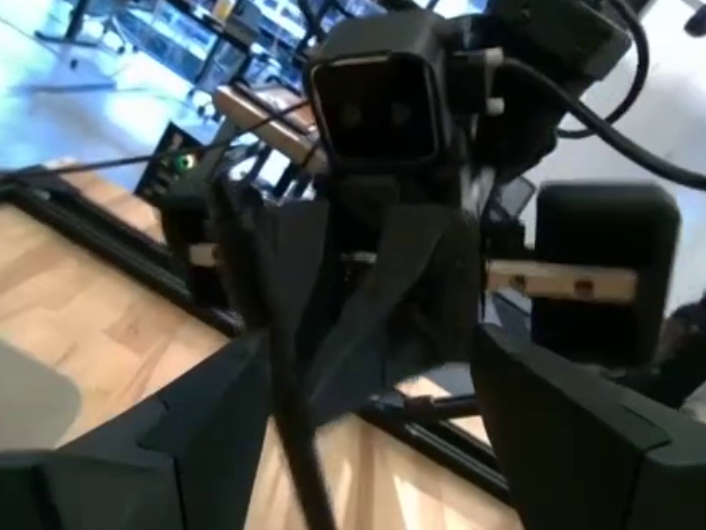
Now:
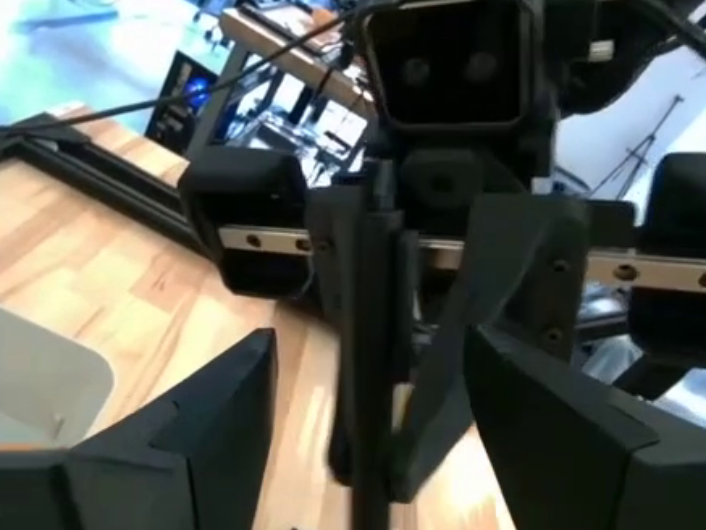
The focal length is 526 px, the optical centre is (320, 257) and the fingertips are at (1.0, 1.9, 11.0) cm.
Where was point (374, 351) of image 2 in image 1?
[310, 333]
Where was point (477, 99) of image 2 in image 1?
[401, 140]
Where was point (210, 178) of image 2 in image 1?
[184, 198]
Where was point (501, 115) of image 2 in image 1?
[419, 152]
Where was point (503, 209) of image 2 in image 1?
[409, 214]
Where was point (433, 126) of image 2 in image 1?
[367, 161]
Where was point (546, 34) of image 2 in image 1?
[448, 89]
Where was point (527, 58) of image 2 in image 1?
[434, 107]
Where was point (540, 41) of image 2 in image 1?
[443, 93]
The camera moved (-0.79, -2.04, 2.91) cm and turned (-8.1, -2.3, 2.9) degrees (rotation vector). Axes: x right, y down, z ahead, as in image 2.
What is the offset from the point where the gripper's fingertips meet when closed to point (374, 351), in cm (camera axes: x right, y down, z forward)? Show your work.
Match in image 1: (310, 333)
Lens distortion: small
Without the rotation = (310, 333) rotated by (8.1, 2.3, -2.9) degrees = (333, 258)
Disparity in y = 258 − 351 = -93 px
Pixels from centre = 258 − 257 = 1 px
Depth = (focal length × move down − pixels from centre × move ahead) ÷ disparity = (526 × (-2.04) − 1 × 2.91) ÷ (-93) = (-1073.04 − 2.91) ÷ (-93) = -1075.95 ÷ (-93) = 11.6 cm
Right of the camera = (x − centre x) × depth ÷ focal length = (374 − 320) × 11.6 ÷ 526 = 1.2 cm
Down from the camera = (y − centre y) × depth ÷ focal length = (351 − 257) × 11.6 ÷ 526 = 2.1 cm
Offset = (right, down, depth) − fingertips = (1.2, 2.1, 11.6) − (1.0, 1.9, 11.0) = (0.2, 0.2, 0.6) cm
Between the fingers? yes
